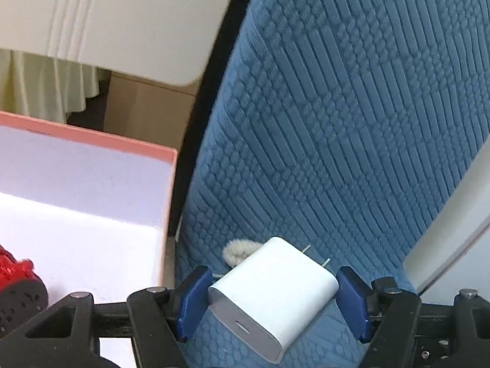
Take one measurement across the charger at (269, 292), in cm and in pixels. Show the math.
Physical size ≈ 3.5 cm
Edge pixels: (237, 265), (309, 325)
Size in the image = √((309 - 237)² + (325 - 265)²) = 94 px
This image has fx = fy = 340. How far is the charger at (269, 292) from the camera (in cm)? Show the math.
Depth = focal length · physical size / size in the image = 340 · 3.5 / 94 = 12.7 cm
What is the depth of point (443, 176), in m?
0.413
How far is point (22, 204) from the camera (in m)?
0.325
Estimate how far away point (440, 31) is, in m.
0.294
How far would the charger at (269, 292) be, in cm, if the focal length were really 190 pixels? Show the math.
Depth = focal length · physical size / size in the image = 190 · 3.5 / 94 = 7.1 cm
